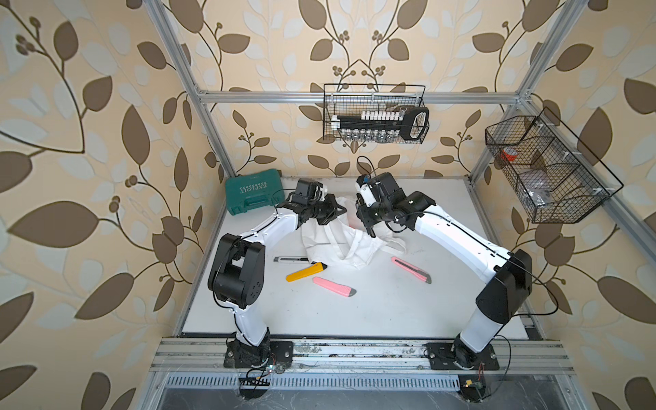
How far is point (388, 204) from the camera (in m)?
0.609
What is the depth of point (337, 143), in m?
1.120
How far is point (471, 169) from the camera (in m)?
1.234
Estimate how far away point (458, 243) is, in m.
0.499
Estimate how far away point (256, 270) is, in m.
0.487
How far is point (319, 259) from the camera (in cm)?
90.3
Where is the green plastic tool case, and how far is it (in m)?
(259, 189), 1.119 m
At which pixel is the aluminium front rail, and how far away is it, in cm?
(512, 358), 72.0 cm
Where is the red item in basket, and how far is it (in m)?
(507, 153), 0.888 m
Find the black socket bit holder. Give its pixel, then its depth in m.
(369, 126), 0.873 m
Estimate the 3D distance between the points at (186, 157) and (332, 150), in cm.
57.7
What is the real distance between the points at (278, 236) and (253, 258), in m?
0.112
